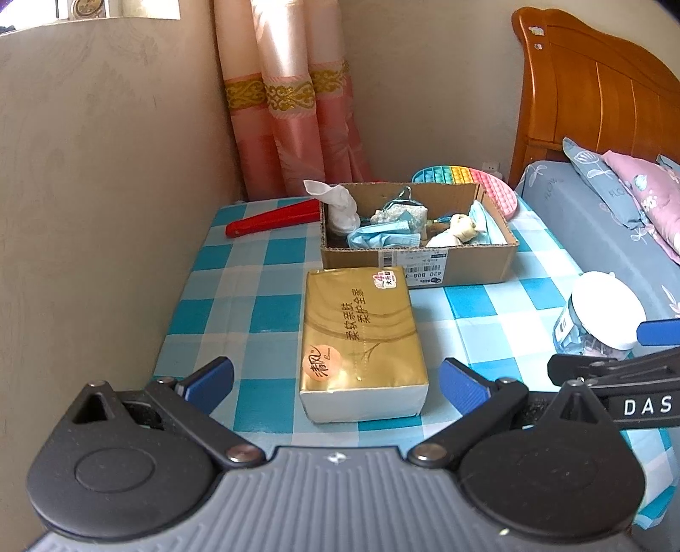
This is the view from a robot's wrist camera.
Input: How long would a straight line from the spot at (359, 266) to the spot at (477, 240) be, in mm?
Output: 152mm
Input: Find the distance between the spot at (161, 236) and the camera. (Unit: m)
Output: 0.347m
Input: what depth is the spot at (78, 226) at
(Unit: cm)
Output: 20.0cm
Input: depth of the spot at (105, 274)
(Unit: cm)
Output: 24.0cm
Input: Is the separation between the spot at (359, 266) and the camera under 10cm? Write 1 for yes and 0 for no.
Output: 0
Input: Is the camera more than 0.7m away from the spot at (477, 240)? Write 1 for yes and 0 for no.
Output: 0
